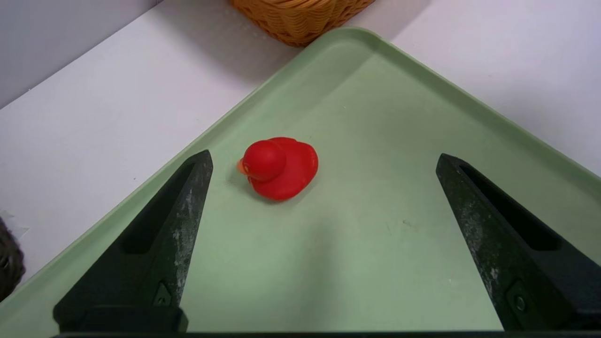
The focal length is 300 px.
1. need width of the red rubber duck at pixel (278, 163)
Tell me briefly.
The estimated width of the red rubber duck at pixel (278, 163) is 4.6 cm.
